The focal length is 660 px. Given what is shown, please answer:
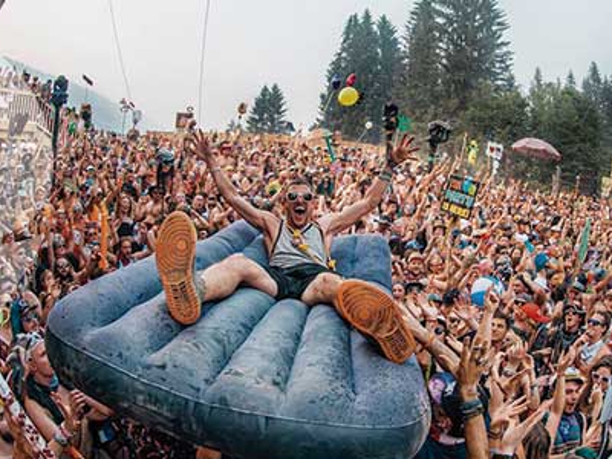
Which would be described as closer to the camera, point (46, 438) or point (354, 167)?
point (46, 438)

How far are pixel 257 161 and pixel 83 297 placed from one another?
1280 centimetres

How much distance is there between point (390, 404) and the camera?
2.65 m

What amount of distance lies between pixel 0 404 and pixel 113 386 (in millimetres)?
785

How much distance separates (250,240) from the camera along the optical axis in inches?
211

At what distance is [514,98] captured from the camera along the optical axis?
39.4 metres

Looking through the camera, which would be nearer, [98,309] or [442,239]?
[98,309]

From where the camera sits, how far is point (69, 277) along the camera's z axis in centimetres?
721

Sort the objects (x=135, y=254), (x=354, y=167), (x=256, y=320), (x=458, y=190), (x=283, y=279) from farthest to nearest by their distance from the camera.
1. (x=354, y=167)
2. (x=458, y=190)
3. (x=135, y=254)
4. (x=283, y=279)
5. (x=256, y=320)

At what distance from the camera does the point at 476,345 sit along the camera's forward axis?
325cm

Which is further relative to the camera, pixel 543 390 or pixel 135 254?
pixel 135 254

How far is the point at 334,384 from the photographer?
2687mm

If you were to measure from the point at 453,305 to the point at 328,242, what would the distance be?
1.76 meters

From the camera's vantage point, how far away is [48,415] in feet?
13.2

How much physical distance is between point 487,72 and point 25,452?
50.7 metres

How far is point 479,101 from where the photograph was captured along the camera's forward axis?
41011 mm

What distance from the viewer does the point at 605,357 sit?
5150 mm

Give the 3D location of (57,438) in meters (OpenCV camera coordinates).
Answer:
(-1.21, 1.02, 3.37)

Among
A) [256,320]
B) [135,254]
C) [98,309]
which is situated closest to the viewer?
[98,309]

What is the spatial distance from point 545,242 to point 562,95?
1293 inches

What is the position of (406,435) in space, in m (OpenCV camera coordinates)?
(0.40, 0.81, 2.60)

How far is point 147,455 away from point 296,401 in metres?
1.50

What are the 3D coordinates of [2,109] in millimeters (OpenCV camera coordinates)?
(-1467, -583, 3353)
